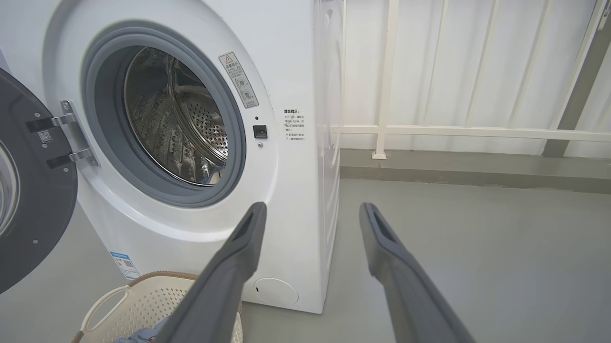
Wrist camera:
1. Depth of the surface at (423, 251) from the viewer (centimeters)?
70.4 cm
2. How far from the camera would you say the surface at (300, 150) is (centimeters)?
34.8 cm
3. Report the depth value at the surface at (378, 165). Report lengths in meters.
1.097 m
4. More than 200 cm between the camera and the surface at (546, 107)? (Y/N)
N
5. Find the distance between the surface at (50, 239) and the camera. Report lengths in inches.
16.6 in
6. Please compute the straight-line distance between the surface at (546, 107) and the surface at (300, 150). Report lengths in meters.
1.226 m
